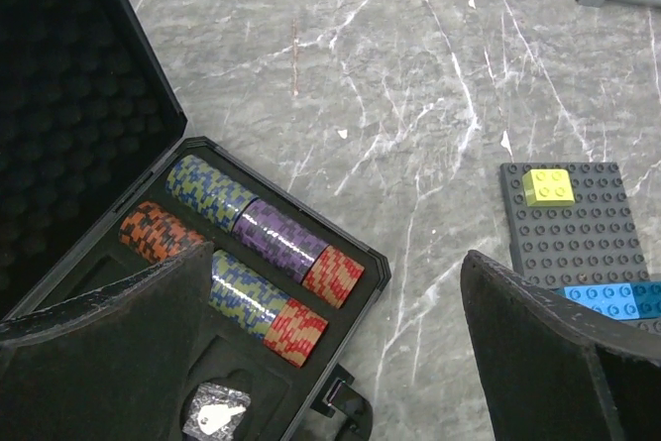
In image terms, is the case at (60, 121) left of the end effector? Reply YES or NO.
YES
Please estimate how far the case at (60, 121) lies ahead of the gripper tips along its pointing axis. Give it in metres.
0.130 metres in the pointing direction.
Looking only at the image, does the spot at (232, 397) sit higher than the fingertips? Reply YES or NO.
NO.
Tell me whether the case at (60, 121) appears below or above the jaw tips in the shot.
In the shot, the case at (60, 121) is above the jaw tips.
